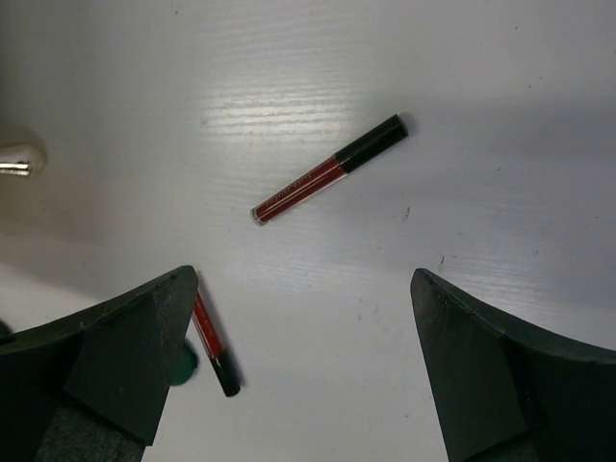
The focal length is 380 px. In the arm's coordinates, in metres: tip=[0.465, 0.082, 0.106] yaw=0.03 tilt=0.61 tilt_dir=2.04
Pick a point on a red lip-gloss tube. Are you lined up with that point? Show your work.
Red lip-gloss tube: at (392, 130)
Where the gripper would land if it went straight down: (348, 216)
Offset right in the image ≈ 0.024 m
Offset up in the image ≈ 0.052 m
Image right, in the arm's axes = (cos(yaw), sin(yaw)) = (cos(0.03), sin(0.03)) = (1.000, 0.030)
Image up, in the arm's axes = (-sin(yaw), cos(yaw)) = (-0.030, 1.000)
Move = offset right × image right + offset up × image up = 0.024 × (1.000, 0.030) + 0.052 × (-0.030, 1.000) = (0.022, 0.053) m
New position = tip + move = (0.465, 0.082) + (0.022, 0.053) = (0.487, 0.135) m
Distance to move = √(0.022² + 0.053²) = 0.057 m
Lined up (within 0.02 m)? 0.057 ≥ 0.02, so no
